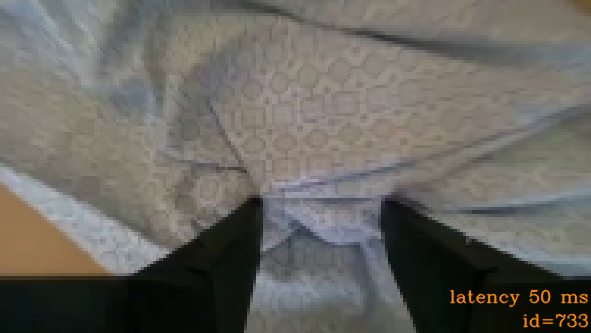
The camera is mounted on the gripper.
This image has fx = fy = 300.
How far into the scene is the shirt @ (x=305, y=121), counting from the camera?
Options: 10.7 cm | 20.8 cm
10.7 cm
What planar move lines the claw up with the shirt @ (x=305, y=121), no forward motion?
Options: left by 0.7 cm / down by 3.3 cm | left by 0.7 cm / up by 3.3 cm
left by 0.7 cm / up by 3.3 cm
